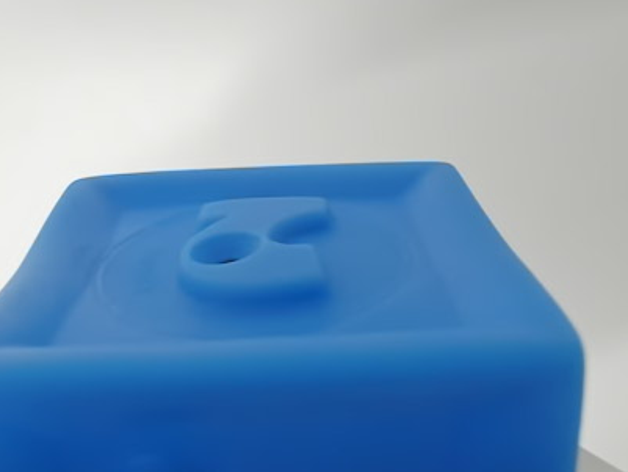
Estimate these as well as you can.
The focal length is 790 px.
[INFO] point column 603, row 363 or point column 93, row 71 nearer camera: point column 93, row 71
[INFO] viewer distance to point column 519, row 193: 25.2 centimetres
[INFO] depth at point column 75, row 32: 22.9 centimetres
